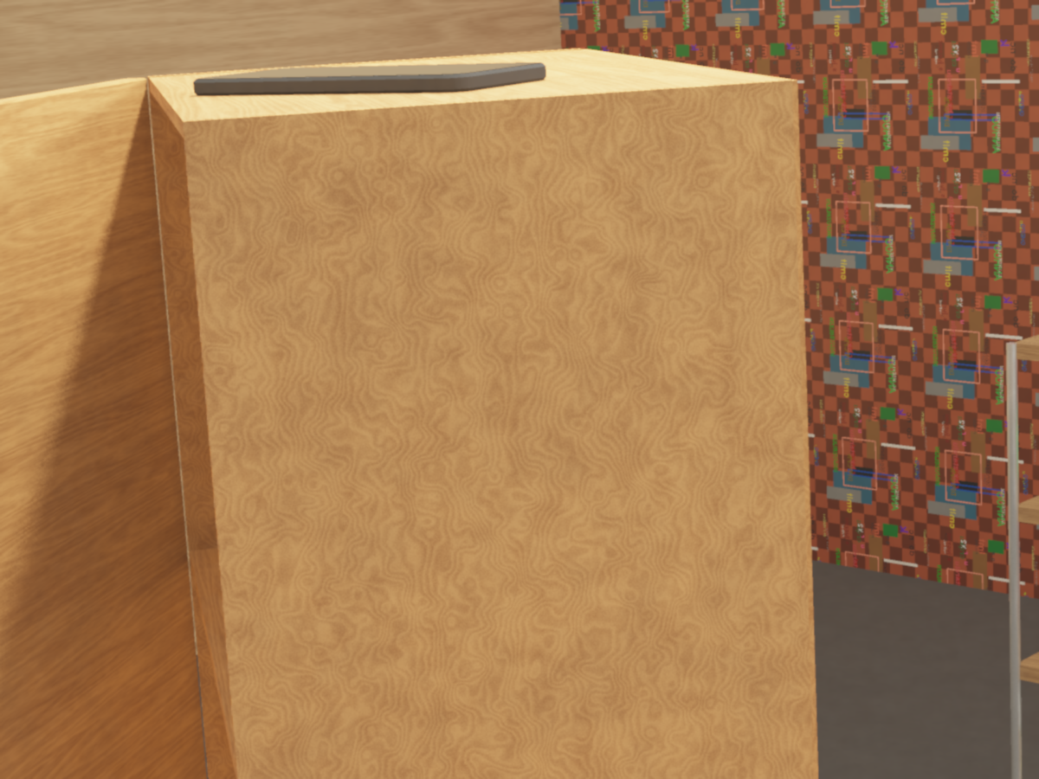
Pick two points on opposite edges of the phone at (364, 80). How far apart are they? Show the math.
True size ≈ 16.9 cm
Edges: (193, 84), (545, 76)
Apparent size = √((545 − 193)² + (84 − 76)²) = 352 px
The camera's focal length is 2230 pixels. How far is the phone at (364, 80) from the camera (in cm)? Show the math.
Depth = focal length × true size / apparent size = 2230 × 16.9 / 352 = 107.1 cm
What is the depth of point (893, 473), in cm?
456.1
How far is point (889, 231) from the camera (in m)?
4.461
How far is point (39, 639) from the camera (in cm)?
114.0
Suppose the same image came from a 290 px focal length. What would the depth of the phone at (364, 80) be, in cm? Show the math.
Depth = focal length × true size / apparent size = 290 × 16.9 / 352 = 13.9 cm
